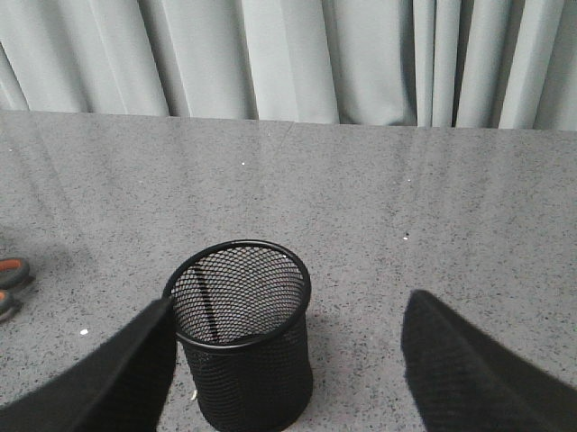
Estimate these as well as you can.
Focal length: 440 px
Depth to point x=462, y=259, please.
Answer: 41.2 cm
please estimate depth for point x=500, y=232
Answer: 43.9 cm
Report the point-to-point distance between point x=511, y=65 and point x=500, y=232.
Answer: 30.2 cm
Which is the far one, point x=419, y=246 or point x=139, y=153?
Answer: point x=139, y=153
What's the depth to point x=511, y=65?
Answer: 61.8 cm
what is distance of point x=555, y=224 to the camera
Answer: 44.3 cm
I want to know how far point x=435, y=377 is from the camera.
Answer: 9.3 cm
